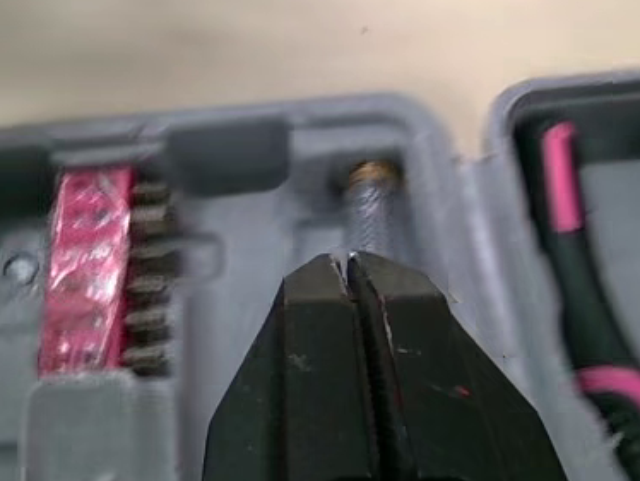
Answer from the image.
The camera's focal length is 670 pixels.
Depth estimate for point (96,468), please. -> 12.1 cm.
Quick one: depth of the thin metal rod seen at (365,206)? -> 14.8 cm.
distance camera point (260,420) -> 6.4 cm.
Which sits closer to the camera, point (302,353) or point (72,397), in this frame? -> Point (302,353).
